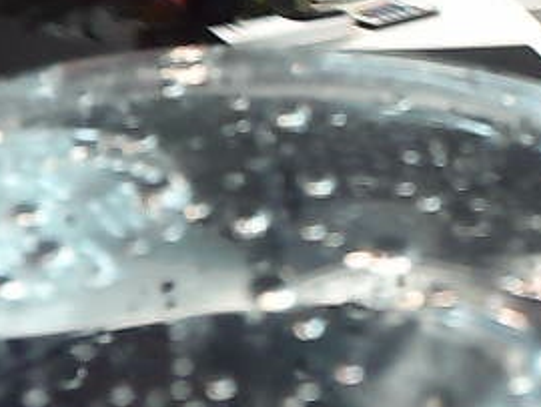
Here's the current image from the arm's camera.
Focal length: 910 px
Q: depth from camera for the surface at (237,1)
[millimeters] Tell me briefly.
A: Maybe 733 mm.
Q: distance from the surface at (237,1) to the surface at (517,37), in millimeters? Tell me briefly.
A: Roughly 231 mm in a straight line.
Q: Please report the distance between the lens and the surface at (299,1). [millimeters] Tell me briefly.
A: About 776 mm.
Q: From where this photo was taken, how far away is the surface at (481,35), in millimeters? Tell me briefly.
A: 739 mm or so.
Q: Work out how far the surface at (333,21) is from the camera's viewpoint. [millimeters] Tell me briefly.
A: 746 mm from the camera.
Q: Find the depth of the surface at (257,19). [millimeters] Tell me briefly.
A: Roughly 742 mm.
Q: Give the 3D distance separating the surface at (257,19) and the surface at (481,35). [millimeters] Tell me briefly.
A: Best guess: 186 mm.
